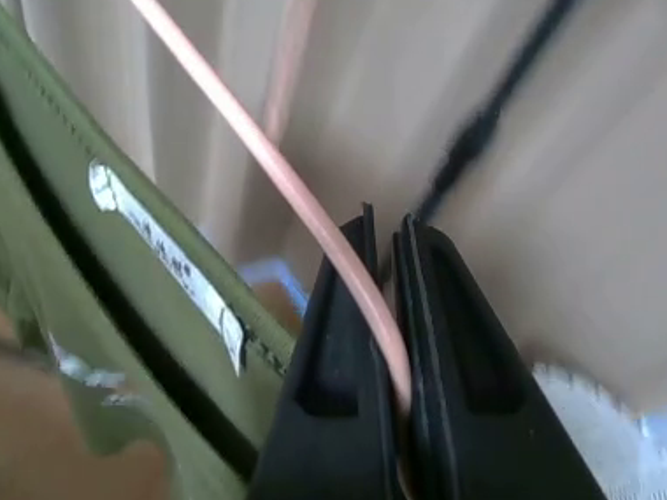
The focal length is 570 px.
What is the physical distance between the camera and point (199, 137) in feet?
3.41

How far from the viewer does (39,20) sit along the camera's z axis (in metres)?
0.88

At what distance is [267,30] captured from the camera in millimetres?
821

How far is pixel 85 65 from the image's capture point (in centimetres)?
94.2

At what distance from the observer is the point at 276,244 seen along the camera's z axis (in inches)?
51.04

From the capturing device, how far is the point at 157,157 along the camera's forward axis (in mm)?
1099

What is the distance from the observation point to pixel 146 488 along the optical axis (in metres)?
0.99

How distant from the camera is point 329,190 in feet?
3.49

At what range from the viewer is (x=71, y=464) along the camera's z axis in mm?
982
